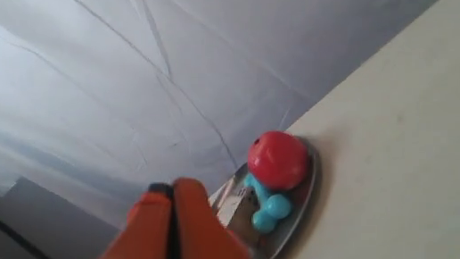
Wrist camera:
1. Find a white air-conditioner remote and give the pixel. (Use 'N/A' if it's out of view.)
N/A
